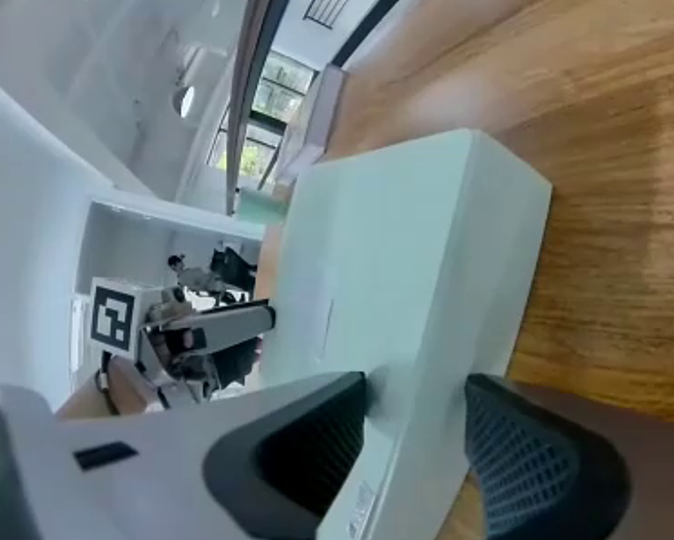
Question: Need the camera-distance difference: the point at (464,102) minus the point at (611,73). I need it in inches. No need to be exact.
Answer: 3

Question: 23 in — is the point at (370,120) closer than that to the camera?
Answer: yes

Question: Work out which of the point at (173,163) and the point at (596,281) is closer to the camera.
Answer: point at (596,281)

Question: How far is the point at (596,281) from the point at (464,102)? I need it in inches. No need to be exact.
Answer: 6

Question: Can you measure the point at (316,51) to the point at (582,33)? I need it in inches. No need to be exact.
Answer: 319

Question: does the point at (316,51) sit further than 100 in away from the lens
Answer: yes

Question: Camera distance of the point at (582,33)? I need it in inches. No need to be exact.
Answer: 3

